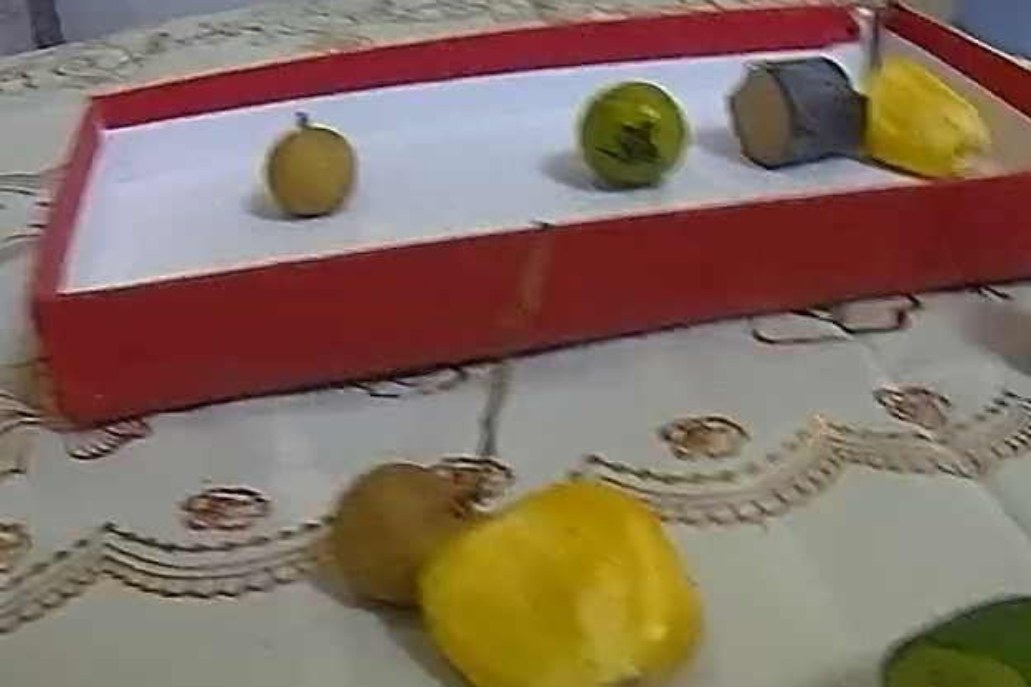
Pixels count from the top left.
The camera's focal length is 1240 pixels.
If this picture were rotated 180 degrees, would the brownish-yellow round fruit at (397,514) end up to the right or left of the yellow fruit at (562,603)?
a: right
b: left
a
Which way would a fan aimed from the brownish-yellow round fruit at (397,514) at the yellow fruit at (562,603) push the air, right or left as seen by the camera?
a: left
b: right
b
